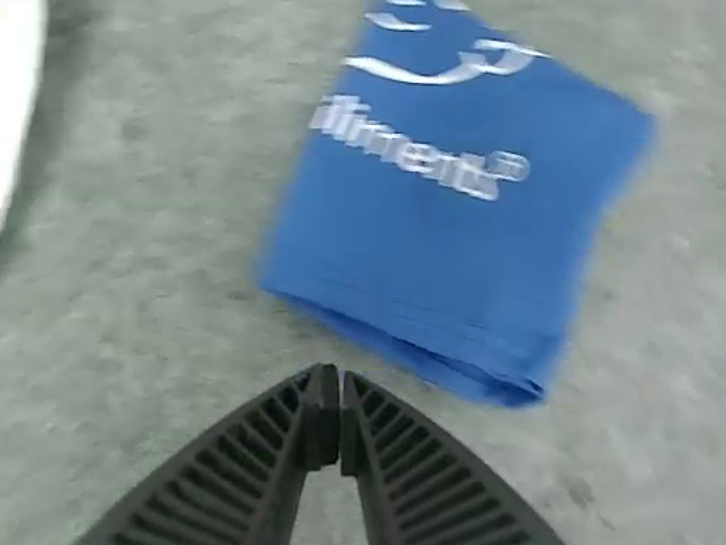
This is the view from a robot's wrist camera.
How far into the scene is the blue shirt seen at x=455, y=192, counting from the camera?
1. 280 mm 2. 135 mm
Answer:
1. 280 mm
farther from camera: pixel x=633, y=442 than pixel x=7, y=45?
1. Yes 2. No
Answer:
1. Yes
Roughly how far is pixel x=7, y=45 from the blue shirt seen at x=455, y=192 in the actual scene?
1. 186 mm 2. 101 mm 3. 344 mm
Answer:
1. 186 mm
Judging from the image, how far is pixel x=633, y=442 from pixel x=445, y=45?
1. 149 mm 2. 210 mm
Answer:
2. 210 mm
How far off is pixel x=145, y=380 from whoever took this picture?
1. 426 mm 2. 181 mm 3. 277 mm
Answer:
3. 277 mm
